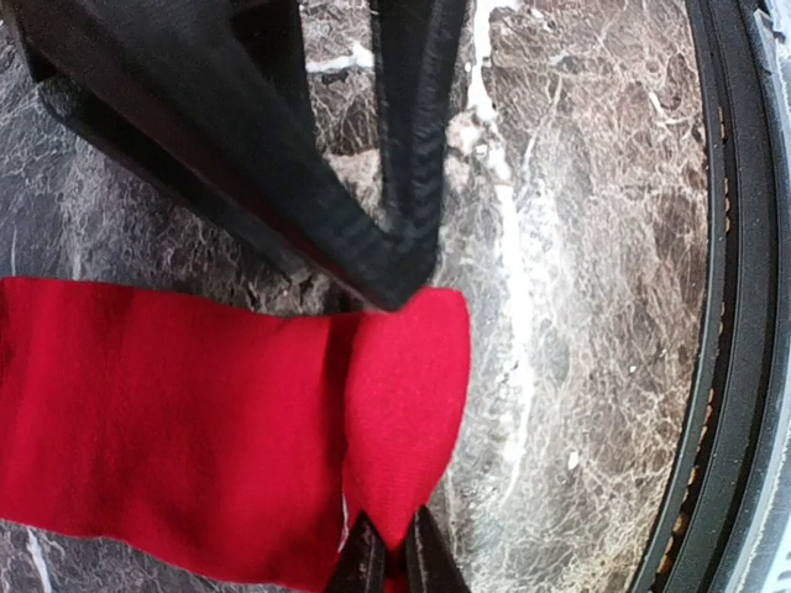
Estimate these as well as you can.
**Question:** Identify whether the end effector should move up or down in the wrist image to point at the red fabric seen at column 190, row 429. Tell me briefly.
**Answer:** Up in the wrist-cam view.

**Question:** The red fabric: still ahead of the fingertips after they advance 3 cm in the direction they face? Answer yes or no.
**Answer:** no

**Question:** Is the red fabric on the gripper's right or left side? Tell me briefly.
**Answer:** Going by the photo, left.

